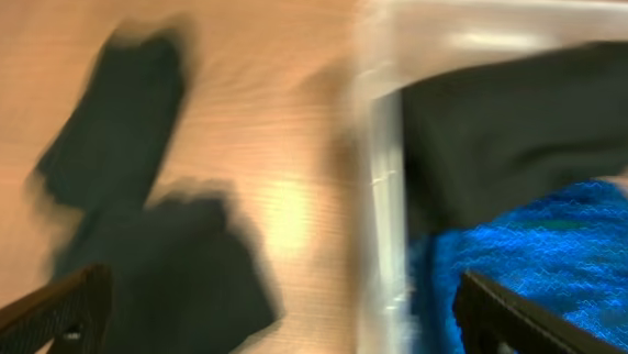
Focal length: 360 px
* **the black cloth seen at <518, 123> offset from gripper (L/R):** Right by 18 cm
* **the blue garment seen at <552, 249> horizontal side vs hand:** Right
* **the black cloth seen at <518, 123> distance along gripper axis:** 18 cm
